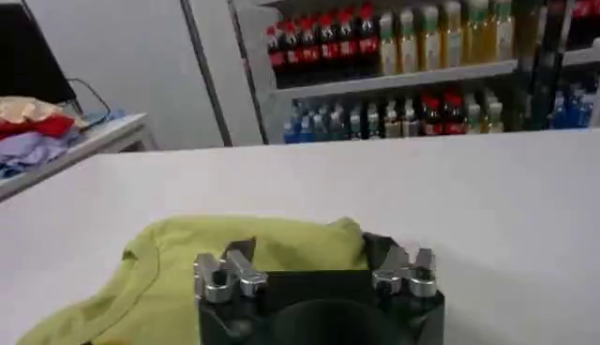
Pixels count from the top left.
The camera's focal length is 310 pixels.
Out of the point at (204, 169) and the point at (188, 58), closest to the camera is the point at (204, 169).
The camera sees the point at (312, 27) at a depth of 116.4 cm.
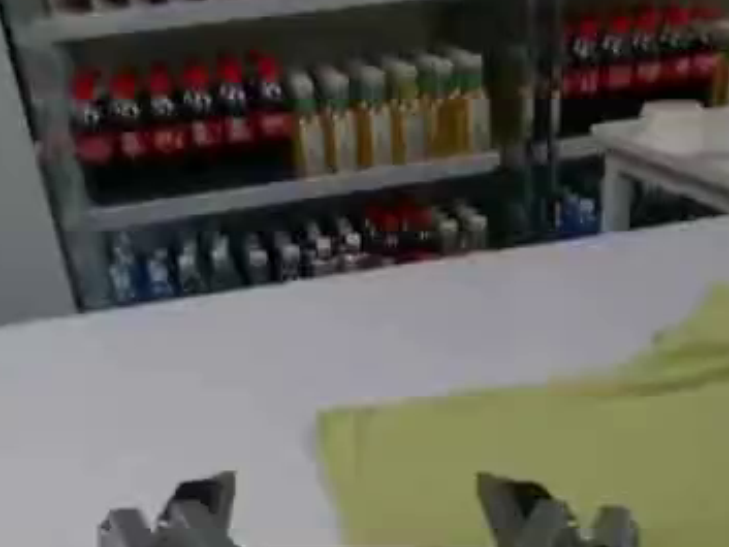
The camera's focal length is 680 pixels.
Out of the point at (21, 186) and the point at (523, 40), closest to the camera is the point at (523, 40).
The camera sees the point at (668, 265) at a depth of 72.1 cm.
